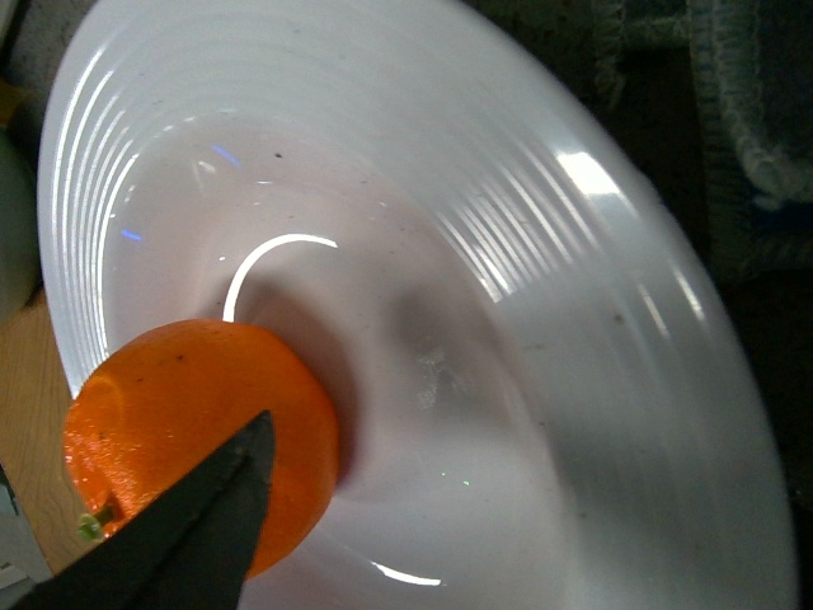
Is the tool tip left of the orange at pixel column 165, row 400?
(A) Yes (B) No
(B)
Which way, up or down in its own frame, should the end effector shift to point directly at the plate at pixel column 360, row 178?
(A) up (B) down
(A)
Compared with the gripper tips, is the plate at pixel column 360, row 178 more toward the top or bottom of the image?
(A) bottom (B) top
(B)
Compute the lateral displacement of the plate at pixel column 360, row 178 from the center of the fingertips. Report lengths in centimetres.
left 1.7 cm
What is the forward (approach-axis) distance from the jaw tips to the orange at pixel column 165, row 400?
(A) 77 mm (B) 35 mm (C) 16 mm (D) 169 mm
(C)
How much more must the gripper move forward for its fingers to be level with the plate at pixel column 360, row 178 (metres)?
0.024 m
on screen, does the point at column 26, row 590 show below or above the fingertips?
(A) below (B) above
(A)
